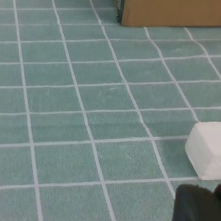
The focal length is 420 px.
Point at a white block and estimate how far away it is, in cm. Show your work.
Pixel: (219, 151)
Edges: (219, 121), (219, 179)
Size in the image = 179 − 121 = 58 px
True size ≈ 4.3 cm
Depth = focal length × true size / size in the image = 420 × 4.3 / 58 = 31.1 cm
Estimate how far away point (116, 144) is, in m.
0.330
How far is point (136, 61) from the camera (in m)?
0.418
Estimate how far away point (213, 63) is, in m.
0.418
